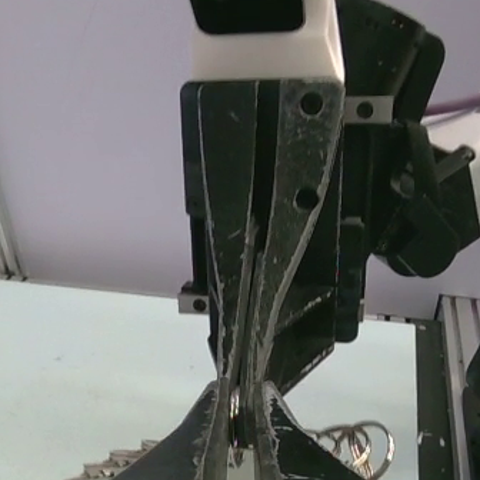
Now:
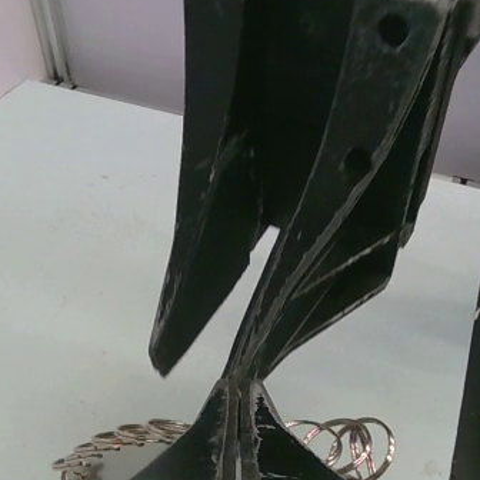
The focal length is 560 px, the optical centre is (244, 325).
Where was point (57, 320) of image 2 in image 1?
out of view
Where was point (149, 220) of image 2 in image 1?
[104, 394]
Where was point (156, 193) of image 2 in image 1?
[109, 367]
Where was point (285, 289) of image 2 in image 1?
moved
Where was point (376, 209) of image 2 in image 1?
moved
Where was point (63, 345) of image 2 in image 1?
out of view
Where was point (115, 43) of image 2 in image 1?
[60, 237]
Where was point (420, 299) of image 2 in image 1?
hidden
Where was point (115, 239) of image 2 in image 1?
[72, 416]
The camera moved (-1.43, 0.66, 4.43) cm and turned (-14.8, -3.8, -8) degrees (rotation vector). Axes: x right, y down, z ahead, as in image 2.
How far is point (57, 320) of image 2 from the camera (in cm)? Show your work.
Match in image 1: out of view, so can't triangulate
Depth ≈ 55.6 cm
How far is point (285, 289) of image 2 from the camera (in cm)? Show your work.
Match in image 1: it moved, so can't triangulate
Depth ≈ 16.4 cm
